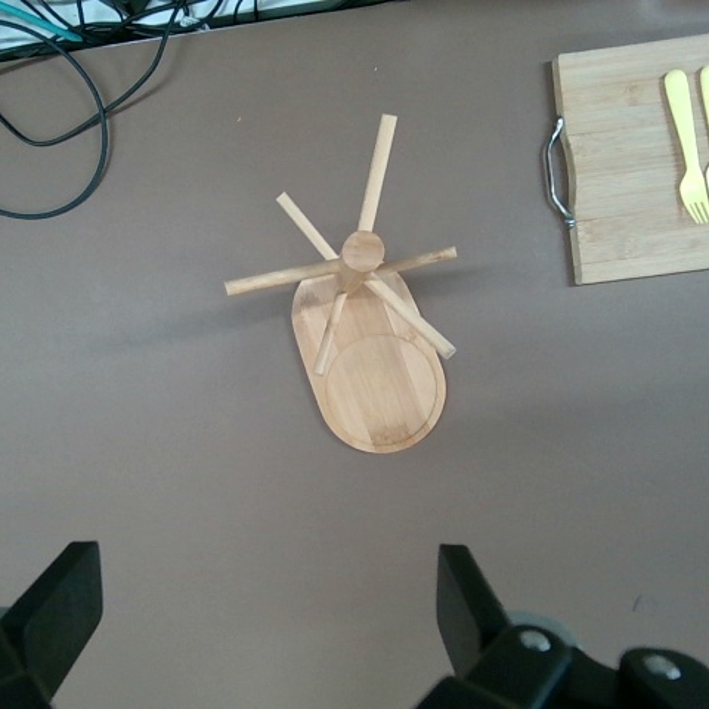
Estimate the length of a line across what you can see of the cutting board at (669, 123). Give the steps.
Real size ≈ 23.6 cm
Edges: (661, 42), (685, 271)
Size in pixels = √((685 − 661)² + (271 − 42)²) = 230 px
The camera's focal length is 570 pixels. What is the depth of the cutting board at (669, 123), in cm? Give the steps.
Distance = focal length × real size ÷ size in pixels = 570 × 23.6 ÷ 230 = 58.5 cm
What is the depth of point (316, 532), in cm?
63.3
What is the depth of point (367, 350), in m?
0.613
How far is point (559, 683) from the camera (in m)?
0.095
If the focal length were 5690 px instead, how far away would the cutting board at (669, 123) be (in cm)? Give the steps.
Distance = focal length × real size ÷ size in pixels = 5690 × 23.6 ÷ 230 = 583.8 cm
